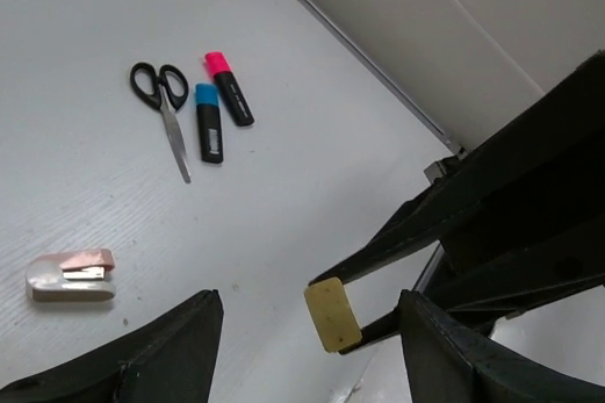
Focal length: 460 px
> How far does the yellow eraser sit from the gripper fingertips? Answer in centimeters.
I estimate 0.8 centimetres.
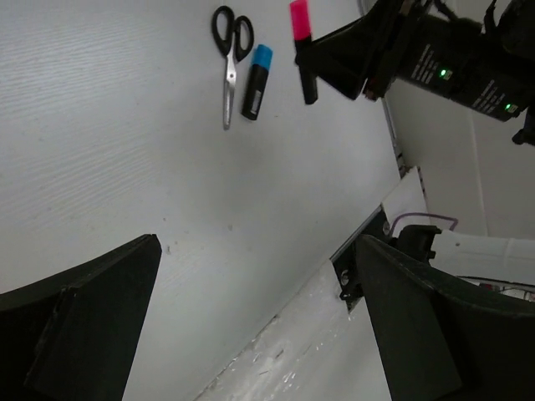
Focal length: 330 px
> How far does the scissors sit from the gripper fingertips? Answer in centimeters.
I estimate 35.2 centimetres.
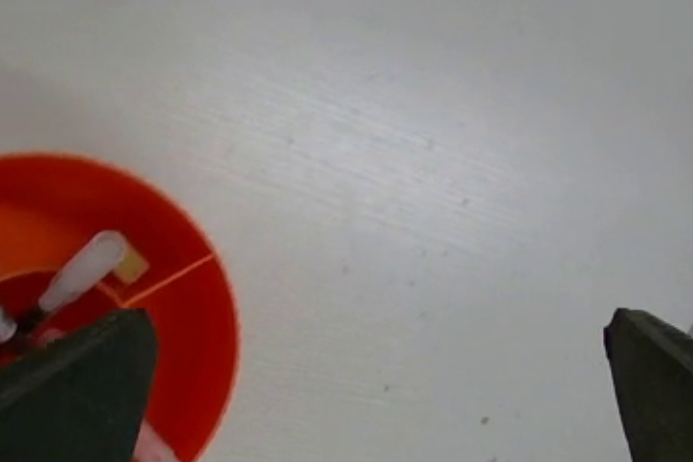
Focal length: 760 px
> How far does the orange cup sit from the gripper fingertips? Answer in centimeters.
I estimate 23.3 centimetres.
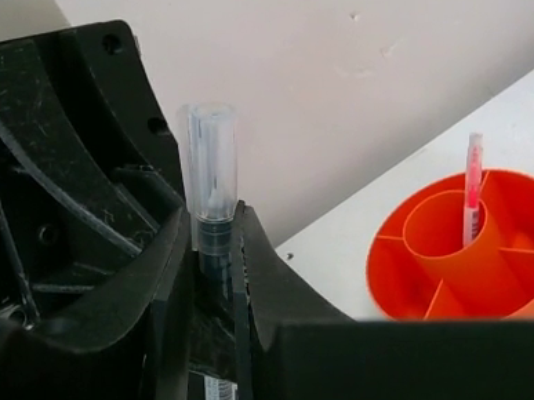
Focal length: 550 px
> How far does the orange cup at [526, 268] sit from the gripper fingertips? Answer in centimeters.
I estimate 29.3 centimetres.
